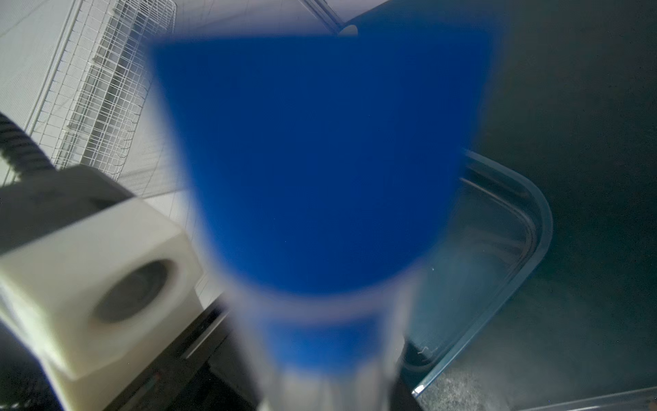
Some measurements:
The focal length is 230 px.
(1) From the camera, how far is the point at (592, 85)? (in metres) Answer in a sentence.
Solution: The range from the camera to the point at (592, 85) is 0.229 metres.
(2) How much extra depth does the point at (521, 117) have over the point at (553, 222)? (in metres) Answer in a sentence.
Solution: The distance from the camera to the point at (521, 117) exceeds that to the point at (553, 222) by 0.047 metres.
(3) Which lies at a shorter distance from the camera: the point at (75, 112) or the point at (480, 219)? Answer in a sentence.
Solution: The point at (75, 112) and the point at (480, 219) differ in depth, and the closer of them is the point at (480, 219).
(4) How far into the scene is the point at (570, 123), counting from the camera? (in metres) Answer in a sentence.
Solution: The z-distance from the camera to the point at (570, 123) is 0.233 metres.
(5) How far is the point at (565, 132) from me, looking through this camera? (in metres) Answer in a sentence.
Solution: The distance from the camera to the point at (565, 132) comes out to 0.234 metres.
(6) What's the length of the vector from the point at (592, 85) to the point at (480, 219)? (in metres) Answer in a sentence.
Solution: The 3D distance between the point at (592, 85) and the point at (480, 219) comes to 0.159 metres.
